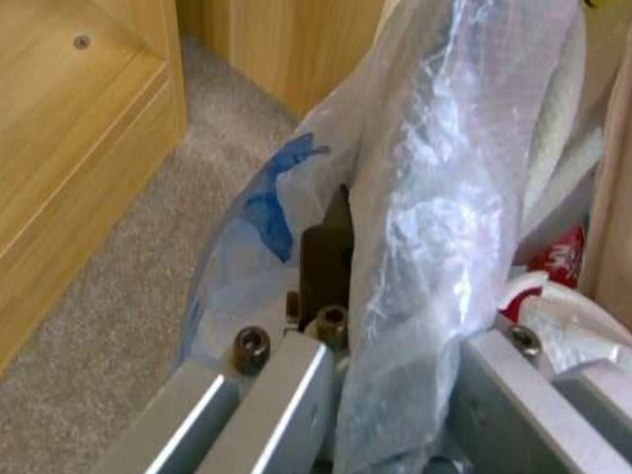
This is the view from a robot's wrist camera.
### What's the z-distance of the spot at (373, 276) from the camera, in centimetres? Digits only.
9.2

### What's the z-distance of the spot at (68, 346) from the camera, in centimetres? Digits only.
35.7

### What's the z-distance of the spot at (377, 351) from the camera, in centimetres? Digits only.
9.1

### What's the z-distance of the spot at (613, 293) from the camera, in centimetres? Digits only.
14.5

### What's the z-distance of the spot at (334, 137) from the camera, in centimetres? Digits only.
14.5

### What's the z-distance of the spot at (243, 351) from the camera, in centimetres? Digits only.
9.6

